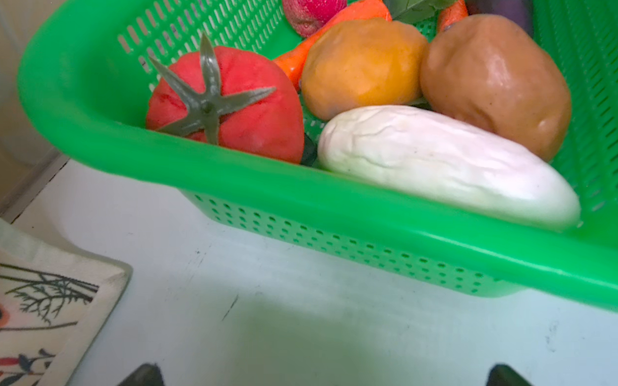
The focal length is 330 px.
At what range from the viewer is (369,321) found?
162 mm

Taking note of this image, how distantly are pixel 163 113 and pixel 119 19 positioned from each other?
42 mm

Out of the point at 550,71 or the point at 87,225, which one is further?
the point at 87,225

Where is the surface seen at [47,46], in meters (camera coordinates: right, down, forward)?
(-0.097, -0.051, 0.129)

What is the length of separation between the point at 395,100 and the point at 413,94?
0.038ft

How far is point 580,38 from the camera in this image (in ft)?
0.653

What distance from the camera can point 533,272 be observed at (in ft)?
0.255

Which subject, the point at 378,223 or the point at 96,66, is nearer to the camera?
the point at 378,223

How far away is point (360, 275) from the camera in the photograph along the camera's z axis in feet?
0.577

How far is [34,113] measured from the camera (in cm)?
11.2

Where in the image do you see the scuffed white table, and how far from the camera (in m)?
(315, 320), 0.164 m

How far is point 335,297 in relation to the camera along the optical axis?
0.557ft

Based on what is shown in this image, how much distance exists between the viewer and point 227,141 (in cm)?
14.4

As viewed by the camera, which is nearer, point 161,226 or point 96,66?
point 96,66

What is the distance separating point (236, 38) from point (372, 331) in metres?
0.195

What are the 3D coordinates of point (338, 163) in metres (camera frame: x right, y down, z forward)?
(0.017, -0.015, 0.177)

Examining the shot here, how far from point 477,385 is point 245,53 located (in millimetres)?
179

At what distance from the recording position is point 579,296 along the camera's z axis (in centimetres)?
7.7
